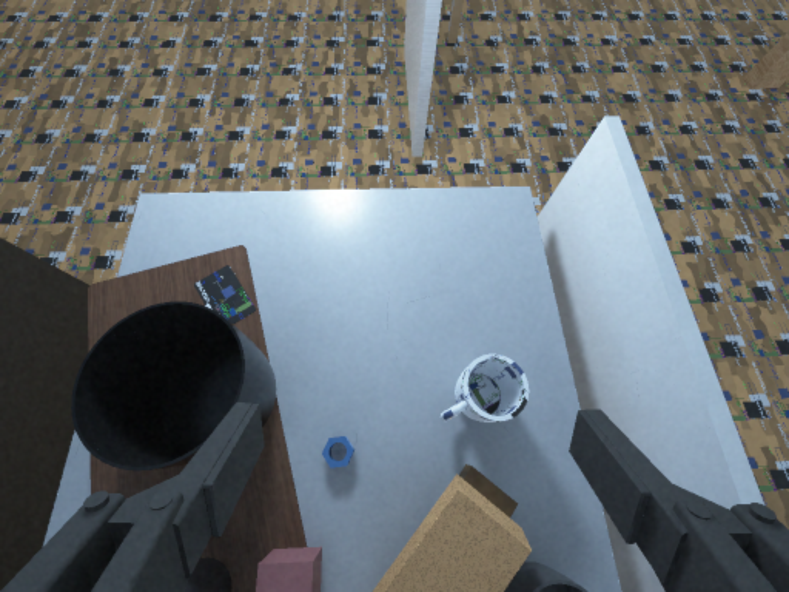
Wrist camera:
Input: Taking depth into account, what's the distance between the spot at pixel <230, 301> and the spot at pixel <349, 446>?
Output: ~0.25 meters
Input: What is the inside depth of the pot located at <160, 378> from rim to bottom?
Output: ~0.12 meters
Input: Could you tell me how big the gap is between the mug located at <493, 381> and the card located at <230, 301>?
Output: ~0.28 meters
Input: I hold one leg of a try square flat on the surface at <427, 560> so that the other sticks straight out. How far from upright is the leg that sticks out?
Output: ~15°
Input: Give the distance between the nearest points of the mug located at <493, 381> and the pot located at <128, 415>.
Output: ~0.20 meters
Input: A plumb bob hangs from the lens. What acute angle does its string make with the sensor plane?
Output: ~68°
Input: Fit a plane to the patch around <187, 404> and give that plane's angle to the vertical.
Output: ~90°
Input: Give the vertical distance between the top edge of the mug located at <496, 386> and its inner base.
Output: ~0.08 meters
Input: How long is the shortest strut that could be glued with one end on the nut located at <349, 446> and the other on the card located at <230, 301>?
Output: ~0.20 meters
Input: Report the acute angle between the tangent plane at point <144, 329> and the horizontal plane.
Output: ~89°
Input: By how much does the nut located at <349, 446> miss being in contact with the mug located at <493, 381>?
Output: ~0.11 meters
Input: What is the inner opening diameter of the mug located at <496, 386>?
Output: ~0.06 meters
